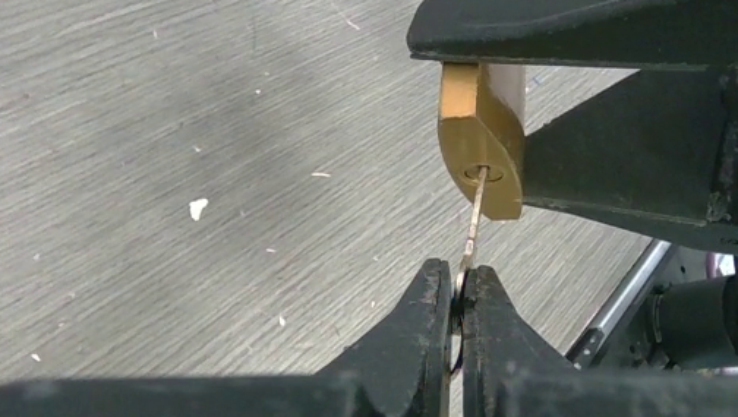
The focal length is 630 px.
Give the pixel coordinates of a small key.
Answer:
[475,227]

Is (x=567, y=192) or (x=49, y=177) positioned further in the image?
(x=49, y=177)

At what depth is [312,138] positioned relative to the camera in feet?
1.086

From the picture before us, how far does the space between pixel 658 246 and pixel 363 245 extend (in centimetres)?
26.5

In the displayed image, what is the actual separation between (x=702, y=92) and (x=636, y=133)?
23mm

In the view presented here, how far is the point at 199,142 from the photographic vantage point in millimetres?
299

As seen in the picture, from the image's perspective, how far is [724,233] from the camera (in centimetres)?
15.8

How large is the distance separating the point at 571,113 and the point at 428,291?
0.302 feet

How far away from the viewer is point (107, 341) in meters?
0.259

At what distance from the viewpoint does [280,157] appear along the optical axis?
0.319m

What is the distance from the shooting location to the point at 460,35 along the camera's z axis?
0.424 ft

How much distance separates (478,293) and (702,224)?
81mm

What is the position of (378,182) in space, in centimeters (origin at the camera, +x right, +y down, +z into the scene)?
(0.6, -1.4, 34.7)

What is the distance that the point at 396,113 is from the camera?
364mm

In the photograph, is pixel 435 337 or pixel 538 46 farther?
pixel 538 46

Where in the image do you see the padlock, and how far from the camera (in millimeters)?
(483, 142), 144 millimeters

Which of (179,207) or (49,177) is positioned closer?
(49,177)

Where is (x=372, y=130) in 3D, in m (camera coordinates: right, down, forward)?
(0.003, -0.043, 0.353)

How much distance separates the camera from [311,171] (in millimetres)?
326
